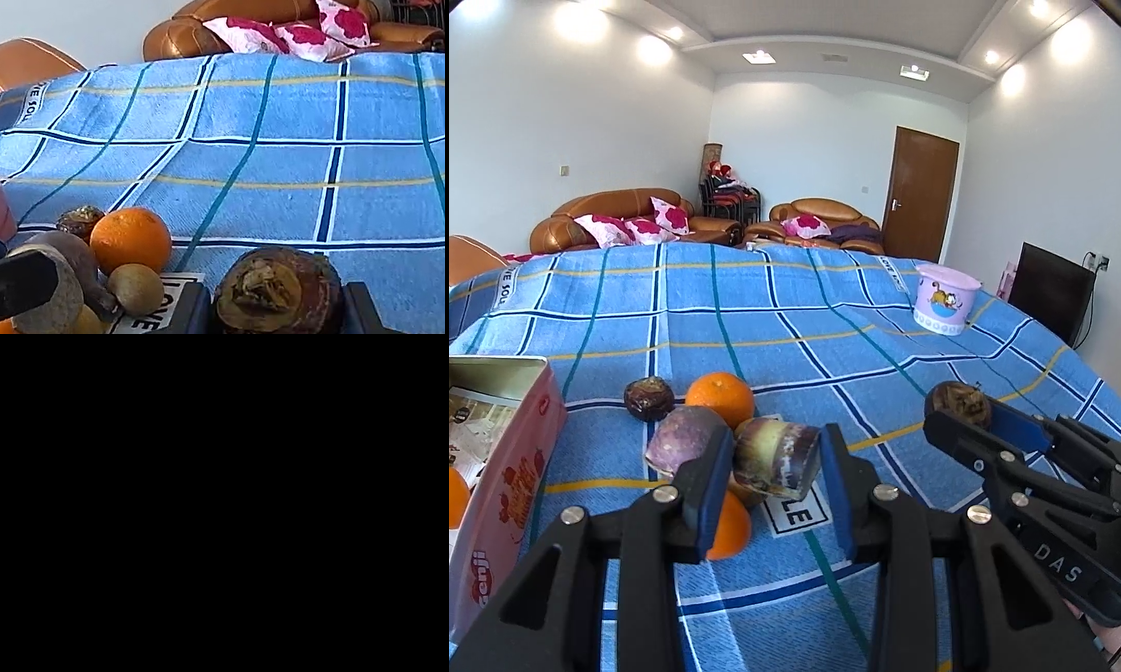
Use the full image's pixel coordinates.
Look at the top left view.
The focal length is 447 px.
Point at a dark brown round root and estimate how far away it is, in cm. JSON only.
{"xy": [277, 310], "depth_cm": 10.4}
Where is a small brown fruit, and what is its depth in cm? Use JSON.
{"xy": [135, 288], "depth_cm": 20.7}
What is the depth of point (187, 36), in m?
2.412
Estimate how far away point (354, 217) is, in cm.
28.0
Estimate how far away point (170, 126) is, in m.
0.443
